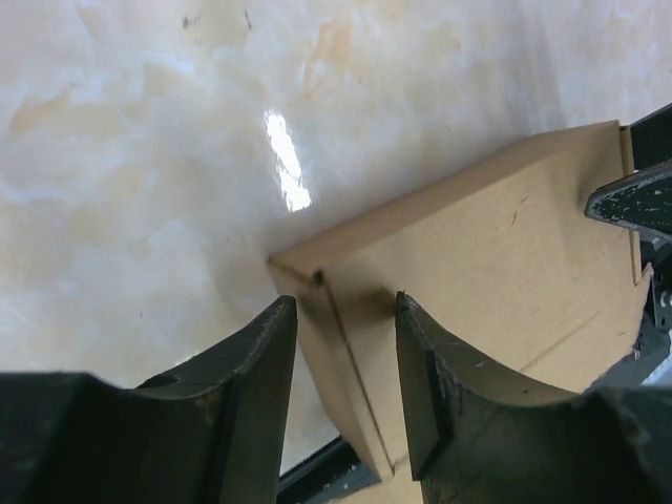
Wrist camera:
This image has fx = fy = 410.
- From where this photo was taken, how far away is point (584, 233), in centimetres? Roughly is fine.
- roughly 19 cm
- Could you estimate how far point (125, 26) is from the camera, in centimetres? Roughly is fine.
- roughly 14 cm
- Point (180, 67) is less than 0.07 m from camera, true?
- no
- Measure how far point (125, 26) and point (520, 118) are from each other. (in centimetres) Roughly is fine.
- roughly 21 cm
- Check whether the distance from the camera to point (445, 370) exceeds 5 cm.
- yes
